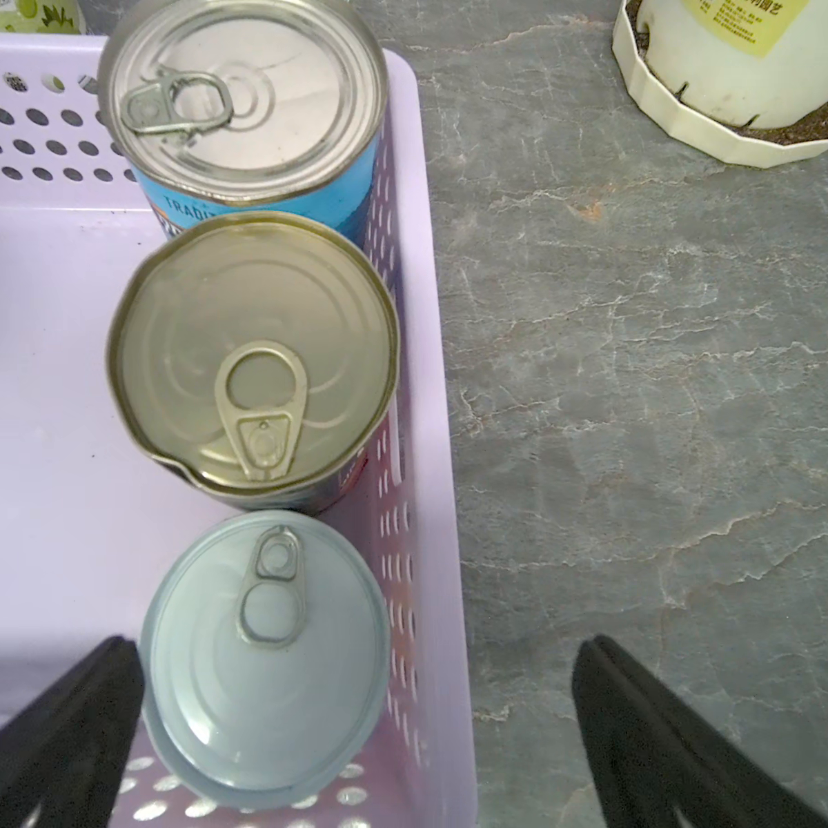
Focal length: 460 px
to point at the tall silver-topped blue-label tin near (246, 101) how must the gripper move in left right and up down
Options: 33 mm to the right and 101 mm up | 33 mm to the left and 101 mm up | 33 mm to the left and 101 mm down | 33 mm to the right and 101 mm down
33 mm to the left and 101 mm up
to point at the dented gold-lidded tin near (254, 357) how must the gripper move in left right and up down
Options: 26 mm to the right and 44 mm up | 26 mm to the left and 44 mm down | 26 mm to the right and 44 mm down | 26 mm to the left and 44 mm up
26 mm to the left and 44 mm up
For the next grasp on the shallow lilac perforated plastic basket near (10, 574), shift left or shift right?
Options: right | left
left
Relative to where the hand is now, is the short pale-lidded tin near (269, 659) left or right?
Options: right | left
left
